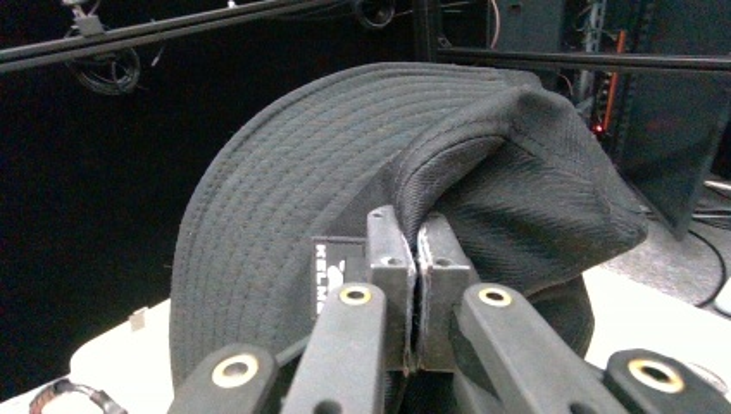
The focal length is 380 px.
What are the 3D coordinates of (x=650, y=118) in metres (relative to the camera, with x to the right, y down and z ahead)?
(1.126, -0.349, 1.464)

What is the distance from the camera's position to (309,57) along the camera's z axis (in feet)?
4.061

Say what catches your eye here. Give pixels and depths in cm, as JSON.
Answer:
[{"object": "hat", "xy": [345, 173], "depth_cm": 14.2}]

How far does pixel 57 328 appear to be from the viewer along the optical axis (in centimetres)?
105.0

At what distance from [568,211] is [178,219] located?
4.020ft

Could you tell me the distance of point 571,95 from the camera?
156.7 centimetres

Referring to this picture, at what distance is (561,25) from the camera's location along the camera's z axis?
1165mm

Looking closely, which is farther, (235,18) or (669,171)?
(669,171)

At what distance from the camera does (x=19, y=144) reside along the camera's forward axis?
2.882 ft

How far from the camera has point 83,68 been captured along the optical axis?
88.1cm

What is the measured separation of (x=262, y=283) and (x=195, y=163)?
3.634 feet

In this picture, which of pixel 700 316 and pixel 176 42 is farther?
pixel 176 42

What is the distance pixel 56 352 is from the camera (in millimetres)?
1065

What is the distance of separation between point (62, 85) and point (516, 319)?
3.768ft

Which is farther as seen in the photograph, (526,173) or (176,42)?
(176,42)

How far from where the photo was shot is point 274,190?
0.153 metres

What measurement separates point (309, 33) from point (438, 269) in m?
1.286

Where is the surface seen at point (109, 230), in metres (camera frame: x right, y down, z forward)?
(-0.720, 0.067, 1.050)
